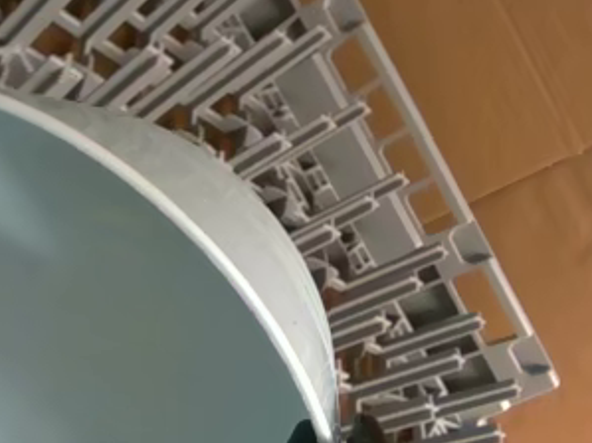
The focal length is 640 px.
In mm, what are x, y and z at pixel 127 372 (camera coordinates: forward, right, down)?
(142, -37, 33)

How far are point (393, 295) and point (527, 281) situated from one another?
152mm

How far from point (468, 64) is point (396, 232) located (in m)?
0.15

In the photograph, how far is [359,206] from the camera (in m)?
0.46

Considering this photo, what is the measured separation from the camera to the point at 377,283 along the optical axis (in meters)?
0.45

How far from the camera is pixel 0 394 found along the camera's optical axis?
0.15 metres

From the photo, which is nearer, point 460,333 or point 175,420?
point 175,420

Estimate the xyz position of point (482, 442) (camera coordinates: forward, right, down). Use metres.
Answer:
(0.386, 0.115, 0.136)

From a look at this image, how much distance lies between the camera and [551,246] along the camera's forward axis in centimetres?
51.7

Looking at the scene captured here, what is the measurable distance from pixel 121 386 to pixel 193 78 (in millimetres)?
250

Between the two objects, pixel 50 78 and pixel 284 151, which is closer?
pixel 50 78

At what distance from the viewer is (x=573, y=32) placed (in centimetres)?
46.3

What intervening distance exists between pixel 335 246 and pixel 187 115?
0.467ft

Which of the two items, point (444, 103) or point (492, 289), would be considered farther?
point (444, 103)

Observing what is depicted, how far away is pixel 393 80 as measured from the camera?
0.46m

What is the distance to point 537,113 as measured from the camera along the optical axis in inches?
19.34

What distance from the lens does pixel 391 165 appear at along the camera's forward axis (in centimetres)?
48.5
